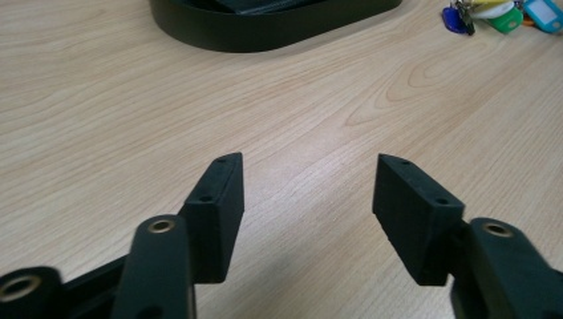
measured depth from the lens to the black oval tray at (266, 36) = 8.8 inches
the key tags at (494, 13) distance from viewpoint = 11.3 inches
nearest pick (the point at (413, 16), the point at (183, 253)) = The point at (183, 253)
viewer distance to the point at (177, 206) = 5.5 inches
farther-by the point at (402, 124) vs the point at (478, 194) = 1.3 inches
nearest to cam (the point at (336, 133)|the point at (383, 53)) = The point at (336, 133)
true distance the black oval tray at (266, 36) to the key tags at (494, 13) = 9.5 inches
